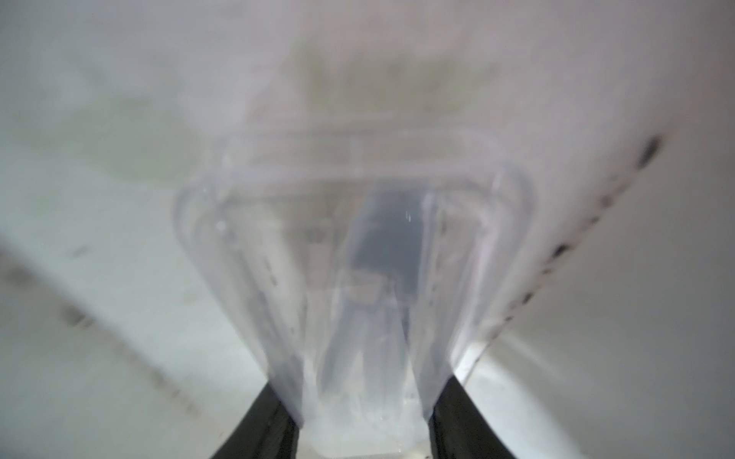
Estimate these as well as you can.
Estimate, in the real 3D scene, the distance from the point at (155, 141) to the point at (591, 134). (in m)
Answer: 0.119 m
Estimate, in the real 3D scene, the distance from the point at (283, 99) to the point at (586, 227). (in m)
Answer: 0.097 m
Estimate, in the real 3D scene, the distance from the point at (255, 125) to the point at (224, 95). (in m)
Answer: 0.009 m
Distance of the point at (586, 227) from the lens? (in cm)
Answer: 8.1 cm
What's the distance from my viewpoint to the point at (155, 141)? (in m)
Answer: 0.070 m
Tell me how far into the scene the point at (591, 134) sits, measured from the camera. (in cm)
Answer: 7.0 cm
